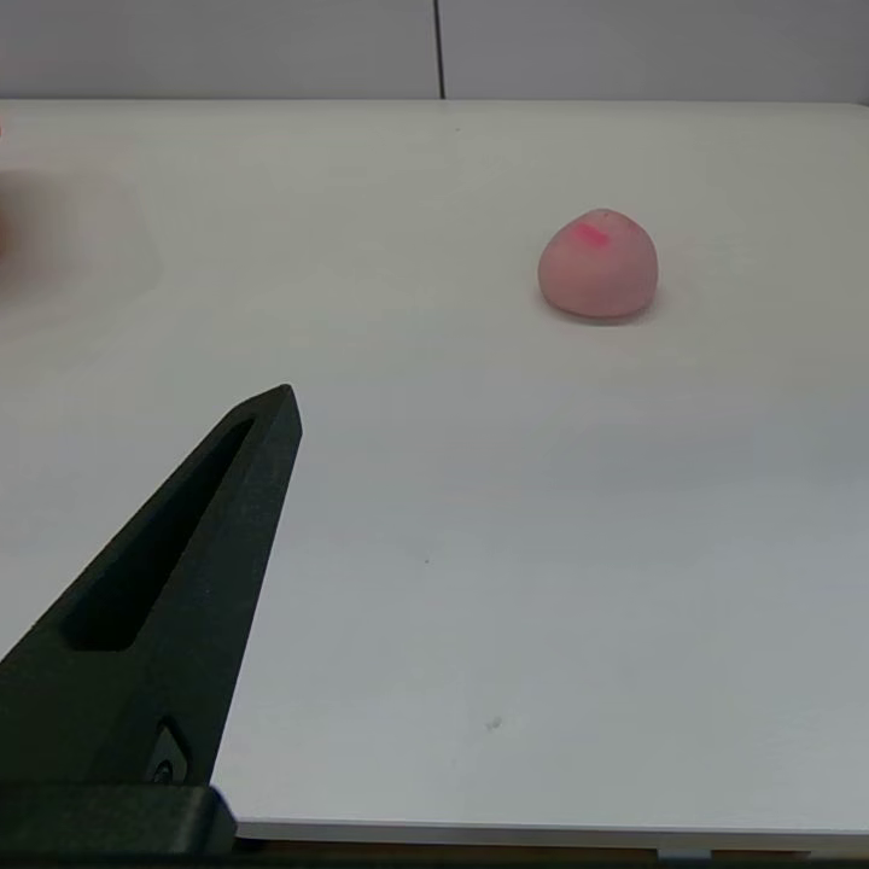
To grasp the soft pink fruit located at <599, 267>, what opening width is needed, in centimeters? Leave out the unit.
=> 6.1
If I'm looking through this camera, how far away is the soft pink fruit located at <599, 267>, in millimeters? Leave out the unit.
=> 398
